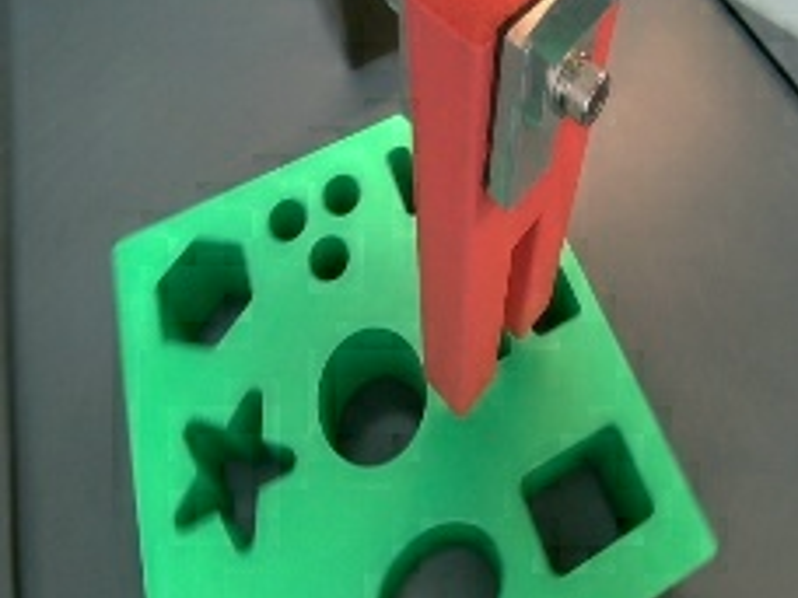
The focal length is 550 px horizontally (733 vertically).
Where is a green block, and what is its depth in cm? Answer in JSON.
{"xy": [264, 316], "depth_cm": 28.1}
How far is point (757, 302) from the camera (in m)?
0.332
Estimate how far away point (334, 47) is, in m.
0.427
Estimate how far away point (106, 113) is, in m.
0.405
